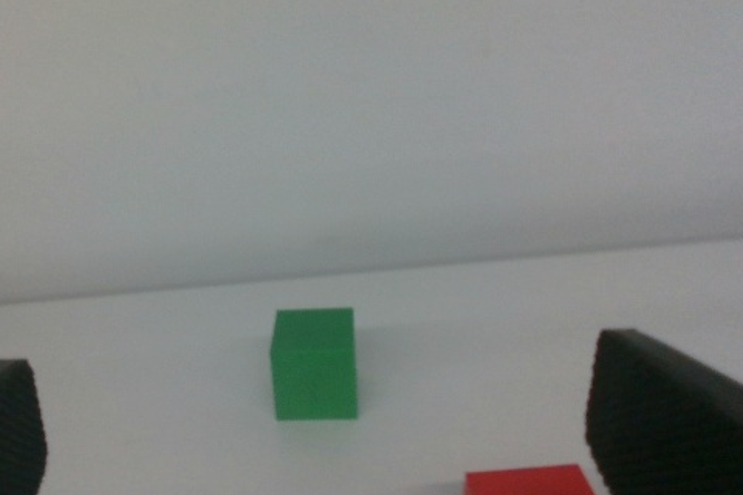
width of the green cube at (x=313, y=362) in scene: 4.8 centimeters
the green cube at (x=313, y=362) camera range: 40.6 centimeters
